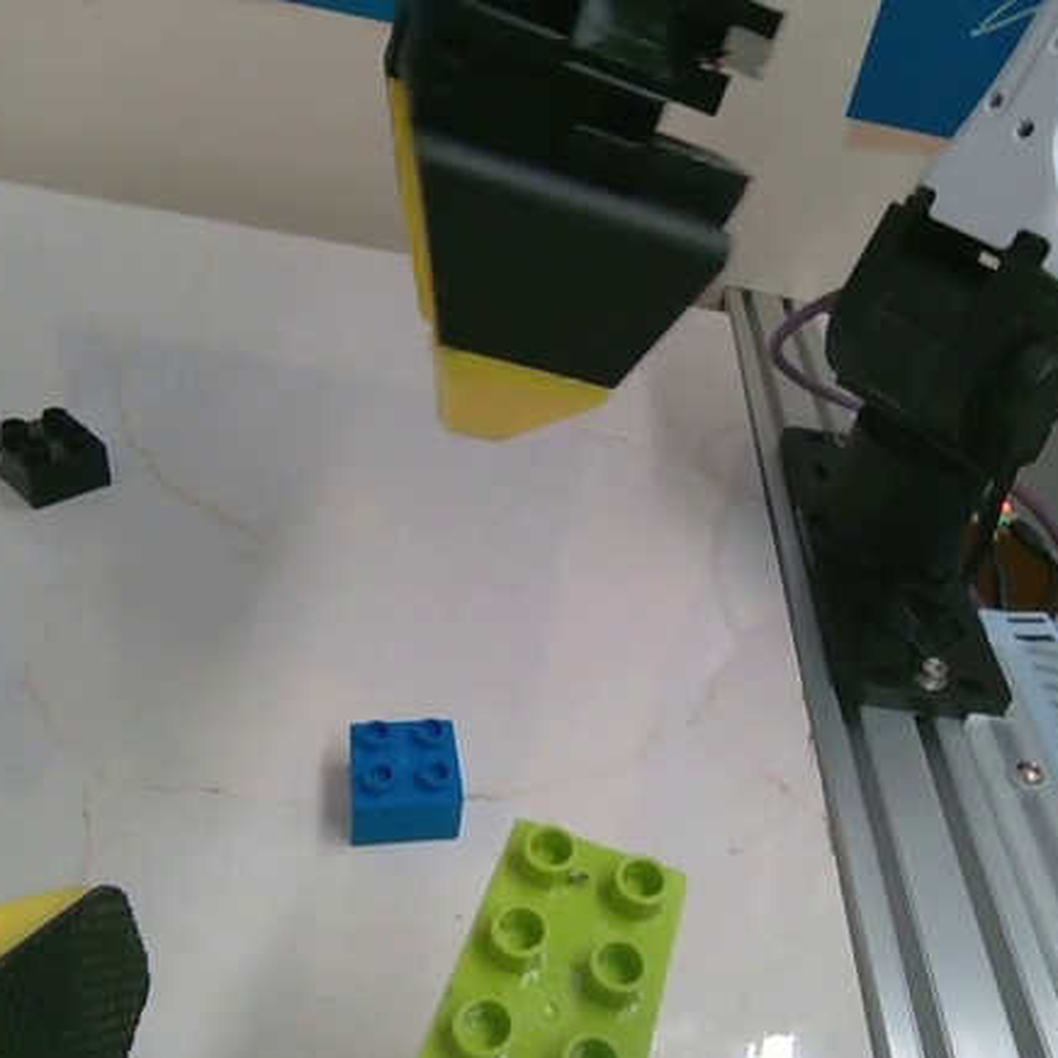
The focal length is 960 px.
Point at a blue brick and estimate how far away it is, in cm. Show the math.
Pixel: (407, 784)
Opposite edges: (403, 724), (408, 841)
Size in the image = √((408 − 403)² + (841 − 724)²) = 117 px
Actual size ≈ 3.4 cm
Depth = focal length × actual size ÷ size in the image = 960 × 3.4 ÷ 117 = 27.9 cm
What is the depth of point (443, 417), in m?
0.200
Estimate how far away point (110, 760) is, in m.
0.285
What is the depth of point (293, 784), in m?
0.290
